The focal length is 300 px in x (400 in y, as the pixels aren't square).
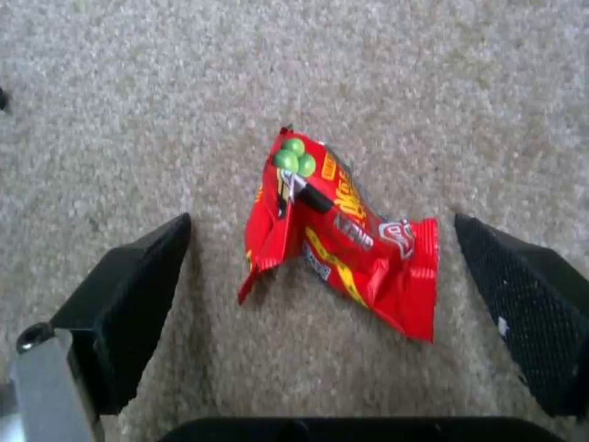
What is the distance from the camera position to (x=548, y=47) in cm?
14.6

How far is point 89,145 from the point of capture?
0.14 m

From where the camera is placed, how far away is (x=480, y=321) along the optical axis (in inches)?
4.56

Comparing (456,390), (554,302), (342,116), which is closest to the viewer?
(554,302)

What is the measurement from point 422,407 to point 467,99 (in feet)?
0.35

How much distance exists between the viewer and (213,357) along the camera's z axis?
11.7 cm

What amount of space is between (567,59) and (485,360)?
120 millimetres

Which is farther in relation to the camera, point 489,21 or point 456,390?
point 489,21

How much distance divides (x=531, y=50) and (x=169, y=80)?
0.18 m

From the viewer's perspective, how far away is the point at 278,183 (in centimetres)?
10.5

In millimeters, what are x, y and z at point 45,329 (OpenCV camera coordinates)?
(-56, 18, 66)

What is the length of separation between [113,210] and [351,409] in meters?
0.12

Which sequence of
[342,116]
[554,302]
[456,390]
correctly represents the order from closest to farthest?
[554,302] < [456,390] < [342,116]

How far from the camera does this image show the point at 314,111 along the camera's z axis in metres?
0.14

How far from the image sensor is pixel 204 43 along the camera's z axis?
156mm

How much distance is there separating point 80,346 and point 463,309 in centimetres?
12.6

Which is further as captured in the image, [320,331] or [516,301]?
[320,331]

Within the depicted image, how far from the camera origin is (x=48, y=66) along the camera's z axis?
15.6cm

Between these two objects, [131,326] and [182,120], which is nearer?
[131,326]

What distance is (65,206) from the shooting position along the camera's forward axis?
0.443 feet

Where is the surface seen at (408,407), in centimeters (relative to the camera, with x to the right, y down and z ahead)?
(4.2, 5.2, 11.0)

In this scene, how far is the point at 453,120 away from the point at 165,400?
153 millimetres

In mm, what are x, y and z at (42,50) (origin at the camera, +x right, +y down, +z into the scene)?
(-136, -69, 159)
